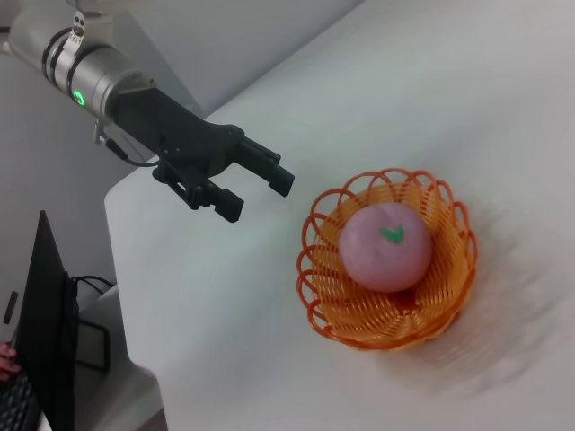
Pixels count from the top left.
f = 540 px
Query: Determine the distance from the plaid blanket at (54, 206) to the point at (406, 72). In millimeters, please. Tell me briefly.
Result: There isn't a plaid blanket in this view.
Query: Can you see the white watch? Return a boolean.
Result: False
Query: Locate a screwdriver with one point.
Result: I'd need a view that shows the screwdriver, and this one doesn't.
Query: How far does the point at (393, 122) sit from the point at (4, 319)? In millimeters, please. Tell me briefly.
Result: Measured in 3D, the distance from the point at (4, 319) to the point at (393, 122) is 1441mm.
